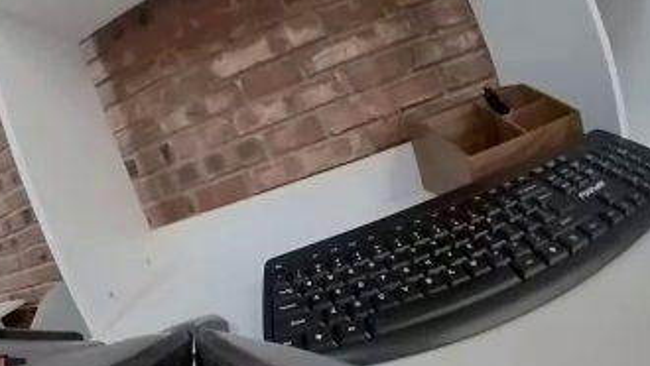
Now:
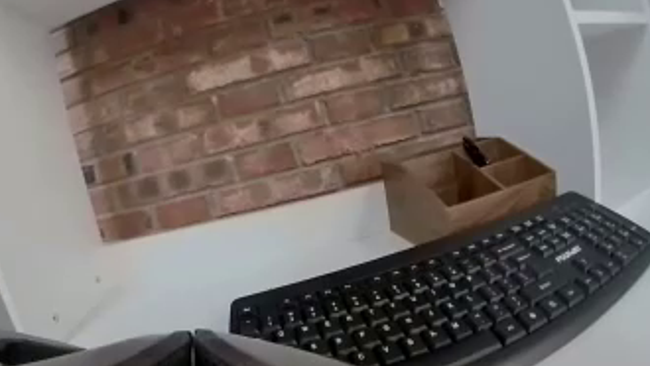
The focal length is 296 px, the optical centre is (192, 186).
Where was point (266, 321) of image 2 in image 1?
[296, 274]
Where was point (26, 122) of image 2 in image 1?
[70, 126]
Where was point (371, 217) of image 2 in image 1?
[401, 176]
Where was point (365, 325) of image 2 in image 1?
[386, 270]
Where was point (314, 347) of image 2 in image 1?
[338, 292]
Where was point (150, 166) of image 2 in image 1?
[186, 153]
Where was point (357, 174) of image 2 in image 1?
[386, 137]
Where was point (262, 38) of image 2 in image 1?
[277, 18]
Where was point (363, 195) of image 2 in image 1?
[392, 157]
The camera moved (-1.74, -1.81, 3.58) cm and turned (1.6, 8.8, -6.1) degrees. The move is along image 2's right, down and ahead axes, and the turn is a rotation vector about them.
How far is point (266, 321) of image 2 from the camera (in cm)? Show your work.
Same point in image 1: (296, 274)
Lens distortion: too large to triangulate
Depth by eye: about 24.2 cm
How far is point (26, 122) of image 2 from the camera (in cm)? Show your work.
Same point in image 1: (70, 126)
Lens distortion: too large to triangulate
Depth by eye: about 40.0 cm
